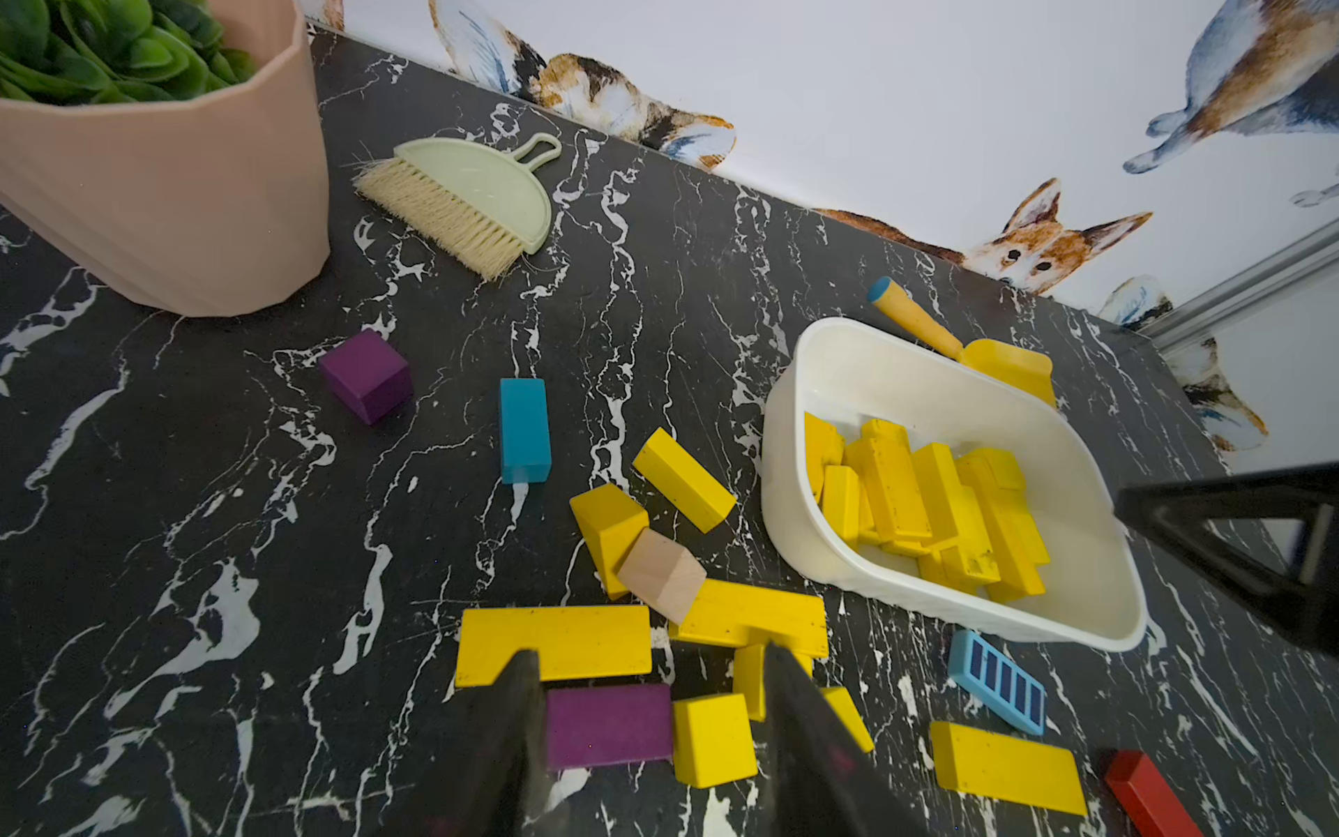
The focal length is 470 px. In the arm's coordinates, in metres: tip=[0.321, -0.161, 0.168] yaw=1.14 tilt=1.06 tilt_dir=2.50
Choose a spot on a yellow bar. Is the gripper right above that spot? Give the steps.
Yellow bar: at (588, 640)
Where the gripper would land: (540, 697)
Offset right in the picture ≈ 0.018 m
Offset up in the picture ≈ 0.021 m
Picture right, in the arm's axes = (cos(yaw), sin(yaw)) = (cos(1.14), sin(1.14)) = (0.418, 0.909)
Picture up, in the arm's axes = (-sin(yaw), cos(yaw)) = (-0.909, 0.418)
Move = offset right × picture right + offset up × picture up = 0.018 × (0.418, 0.909) + 0.021 × (-0.909, 0.418) = (-0.012, 0.025) m
New position = tip + move = (0.321, -0.161) + (-0.012, 0.025) = (0.309, -0.136) m
Distance to move = √((-0.012)² + 0.025²) = 0.028 m
Lined up (within 0.02 m)? 0.028 ≥ 0.02, so no
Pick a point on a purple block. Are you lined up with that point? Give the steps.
Purple block: at (611, 725)
Where the gripper would land: (540, 697)
Offset right in the picture ≈ 0.030 m
Offset up in the picture ≈ -0.010 m
Picture right, in the arm's axes = (cos(yaw), sin(yaw)) = (cos(1.14), sin(1.14)) = (0.418, 0.909)
Picture up, in the arm's axes = (-sin(yaw), cos(yaw)) = (-0.909, 0.418)
Move = offset right × picture right + offset up × picture up = 0.030 × (0.418, 0.909) + (-0.010) × (-0.909, 0.418) = (0.022, 0.023) m
New position = tip + move = (0.321, -0.161) + (0.022, 0.023) = (0.343, -0.138) m
Distance to move = √(0.022² + 0.023²) = 0.032 m
Lined up (within 0.02 m)? 0.032 ≥ 0.02, so no
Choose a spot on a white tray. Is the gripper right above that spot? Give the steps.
White tray: at (858, 376)
Where the gripper would land: (540, 697)
Offset right in the picture ≈ 0.200 m
Offset up in the picture ≈ 0.191 m
Picture right, in the arm's axes = (cos(yaw), sin(yaw)) = (cos(1.14), sin(1.14)) = (0.418, 0.909)
Picture up, in the arm's axes = (-sin(yaw), cos(yaw)) = (-0.909, 0.418)
Move = offset right × picture right + offset up × picture up = 0.200 × (0.418, 0.909) + 0.191 × (-0.909, 0.418) = (-0.090, 0.262) m
New position = tip + move = (0.321, -0.161) + (-0.090, 0.262) = (0.231, 0.101) m
Distance to move = √((-0.090)² + 0.262²) = 0.277 m
Lined up (within 0.02 m)? 0.277 ≥ 0.02, so no
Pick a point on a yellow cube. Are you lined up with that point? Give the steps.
Yellow cube: at (713, 736)
Where the gripper would land: (540, 697)
Offset right in the picture ≈ 0.074 m
Offset up in the picture ≈ -0.015 m
Picture right, in the arm's axes = (cos(yaw), sin(yaw)) = (cos(1.14), sin(1.14)) = (0.418, 0.909)
Picture up, in the arm's axes = (-sin(yaw), cos(yaw)) = (-0.909, 0.418)
Move = offset right × picture right + offset up × picture up = 0.074 × (0.418, 0.909) + (-0.015) × (-0.909, 0.418) = (0.045, 0.061) m
New position = tip + move = (0.321, -0.161) + (0.045, 0.061) = (0.366, -0.100) m
Distance to move = √(0.045² + 0.061²) = 0.076 m
Lined up (within 0.02 m)? 0.076 ≥ 0.02, so no
